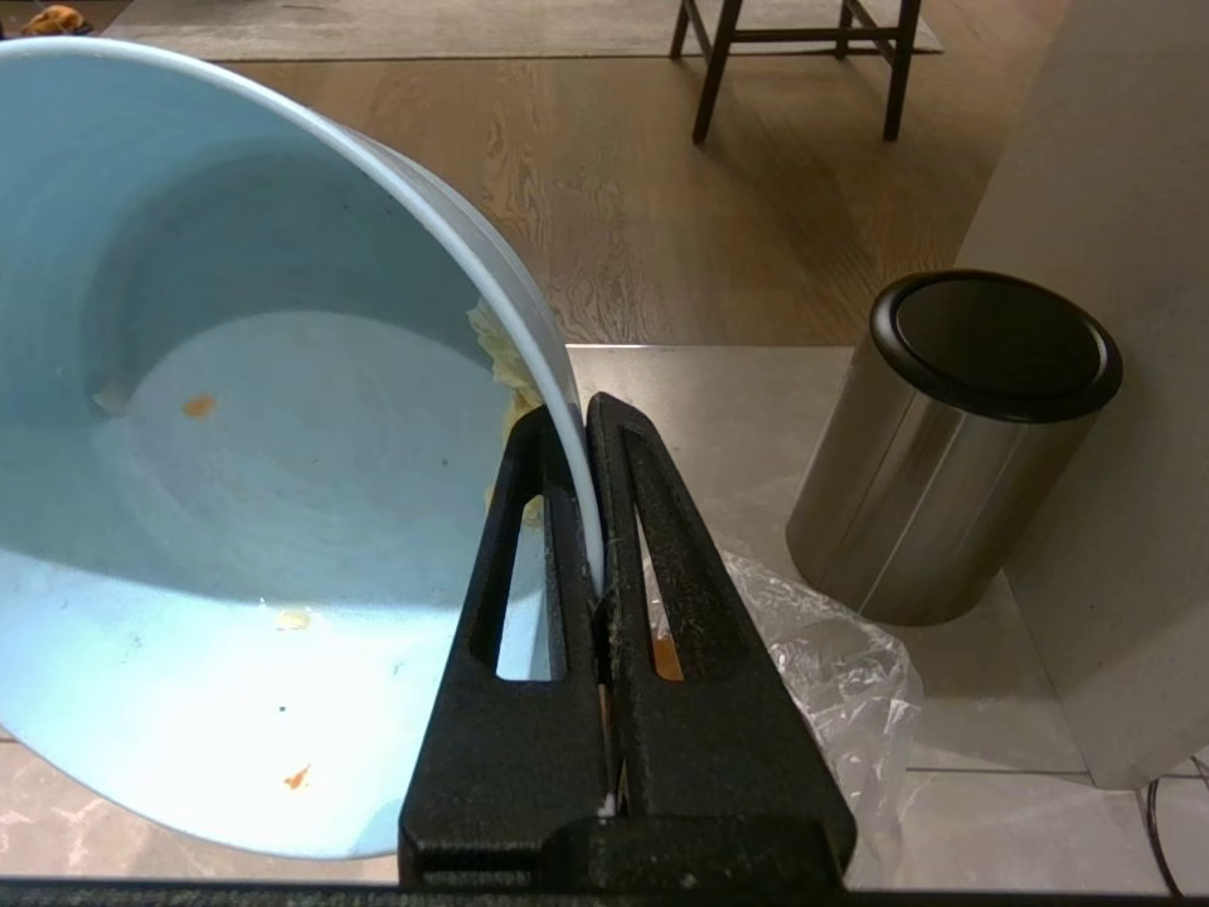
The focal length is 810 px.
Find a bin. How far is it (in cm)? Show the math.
Pixel: (985, 369)
Opposite edges: (845, 380), (1036, 506)
Size in pixels = sqrt((1036 - 845)^2 + (506 - 380)^2) = 229 px
True size: about 20.0 cm
Depth = focal length * true size / size in pixels = 810 * 20.0 / 229 = 70.7 cm
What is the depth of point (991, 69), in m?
1.80
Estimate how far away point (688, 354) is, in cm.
116.5
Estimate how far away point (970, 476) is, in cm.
69.2
